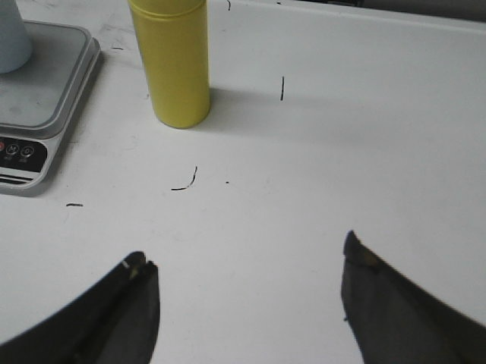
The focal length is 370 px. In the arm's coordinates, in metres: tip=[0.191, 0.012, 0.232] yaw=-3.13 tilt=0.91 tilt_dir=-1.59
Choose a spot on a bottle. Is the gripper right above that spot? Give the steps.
Bottle: at (175, 64)
Where the gripper would land: (240, 357)
Gap right in the image ~ -0.056 m
Gap up in the image ~ 0.224 m
Image right, in the arm's axes = (cos(yaw), sin(yaw)) = (cos(-3.13), sin(-3.13)) = (-1.000, -0.012)
Image up, in the arm's axes = (-sin(yaw), cos(yaw)) = (0.012, -1.000)
Move = gap right * image right + gap up * image up = -0.056 * (-1.000, -0.012) + 0.224 * (0.012, -1.000) = (0.059, -0.223) m
New position = tip + move = (0.191, 0.012) + (0.059, -0.223) = (0.250, -0.211) m
Length of the move = sqrt(0.059**2 + (-0.223)**2) = 0.231 m
Lined up (within 0.02 m)? 0.231 >= 0.02, so no
